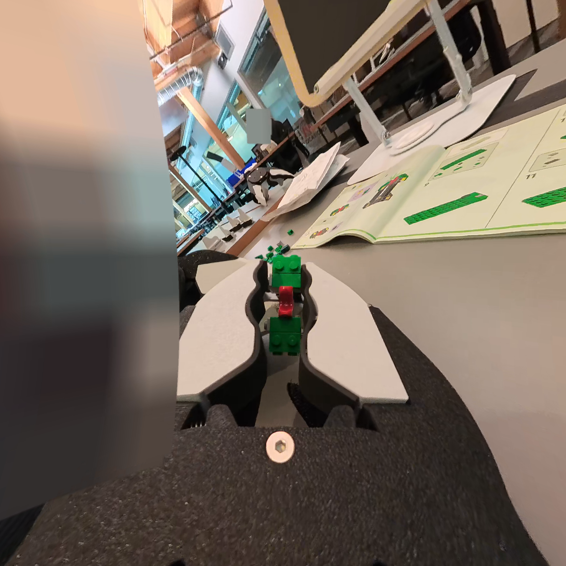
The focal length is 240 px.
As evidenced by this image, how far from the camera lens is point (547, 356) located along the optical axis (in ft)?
0.354

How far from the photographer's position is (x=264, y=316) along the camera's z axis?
16.3 centimetres

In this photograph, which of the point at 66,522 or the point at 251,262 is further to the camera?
the point at 251,262

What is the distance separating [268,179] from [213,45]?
600.8 centimetres

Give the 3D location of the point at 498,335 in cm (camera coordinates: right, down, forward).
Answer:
(11.5, 2.8, 12.7)

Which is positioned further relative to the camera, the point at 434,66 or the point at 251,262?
the point at 434,66

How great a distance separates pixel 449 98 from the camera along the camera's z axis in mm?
2010

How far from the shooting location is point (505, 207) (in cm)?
18.0

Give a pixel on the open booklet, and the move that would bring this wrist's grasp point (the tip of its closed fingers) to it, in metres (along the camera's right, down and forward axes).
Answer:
(459, 196), offset (0.167, -0.073, 0.081)

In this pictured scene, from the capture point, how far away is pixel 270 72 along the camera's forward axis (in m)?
4.660

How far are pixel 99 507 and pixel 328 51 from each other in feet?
1.765

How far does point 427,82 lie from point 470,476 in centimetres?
198.3

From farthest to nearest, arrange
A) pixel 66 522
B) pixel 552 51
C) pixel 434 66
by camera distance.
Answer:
pixel 434 66 > pixel 552 51 > pixel 66 522

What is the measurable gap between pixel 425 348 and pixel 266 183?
82.1 cm

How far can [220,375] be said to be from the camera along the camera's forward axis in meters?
0.068

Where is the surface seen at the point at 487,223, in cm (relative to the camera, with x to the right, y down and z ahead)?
(15.6, -4.6, 18.2)

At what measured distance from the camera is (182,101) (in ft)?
15.965

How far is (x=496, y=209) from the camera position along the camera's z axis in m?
0.185
